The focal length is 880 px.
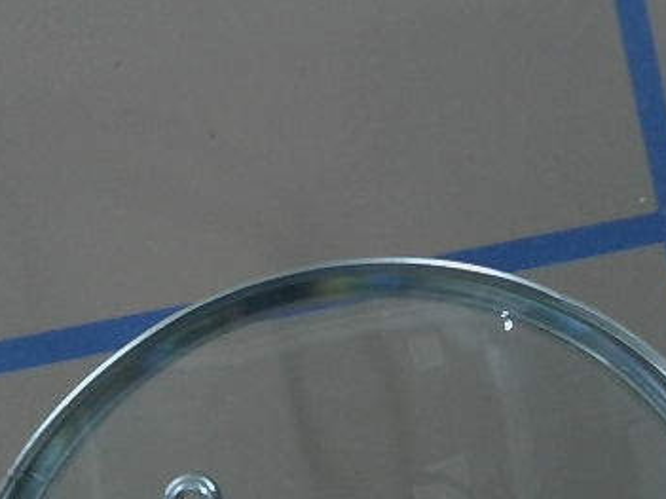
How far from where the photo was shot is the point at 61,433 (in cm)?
20.7

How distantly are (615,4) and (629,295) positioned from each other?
0.094 metres

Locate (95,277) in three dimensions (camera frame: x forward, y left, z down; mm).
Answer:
(276, 74, 9)

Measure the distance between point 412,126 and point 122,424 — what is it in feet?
0.420

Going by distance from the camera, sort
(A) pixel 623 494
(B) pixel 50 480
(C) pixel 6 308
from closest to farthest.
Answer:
(B) pixel 50 480 < (A) pixel 623 494 < (C) pixel 6 308

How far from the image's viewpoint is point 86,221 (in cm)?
27.7

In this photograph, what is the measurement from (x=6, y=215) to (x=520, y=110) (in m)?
0.165

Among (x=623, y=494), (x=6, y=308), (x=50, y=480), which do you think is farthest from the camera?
(x=6, y=308)

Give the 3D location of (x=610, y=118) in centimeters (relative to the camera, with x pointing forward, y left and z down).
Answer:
(28.6, -9.0, -4.2)

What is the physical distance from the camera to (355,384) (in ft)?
0.838

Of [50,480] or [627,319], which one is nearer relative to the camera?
[50,480]

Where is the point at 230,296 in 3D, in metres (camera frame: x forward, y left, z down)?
(0.217, 0.025, 0.012)

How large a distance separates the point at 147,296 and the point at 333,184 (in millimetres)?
68

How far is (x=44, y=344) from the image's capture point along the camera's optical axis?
27.4cm

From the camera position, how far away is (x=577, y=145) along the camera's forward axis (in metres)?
0.285

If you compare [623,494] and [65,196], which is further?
[65,196]

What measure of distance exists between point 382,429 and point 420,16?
0.132 meters

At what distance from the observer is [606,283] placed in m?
0.282

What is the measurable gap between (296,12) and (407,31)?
35 millimetres

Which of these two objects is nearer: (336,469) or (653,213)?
(336,469)

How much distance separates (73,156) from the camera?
27.9 centimetres

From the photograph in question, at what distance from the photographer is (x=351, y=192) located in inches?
11.07

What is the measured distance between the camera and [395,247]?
0.281 metres
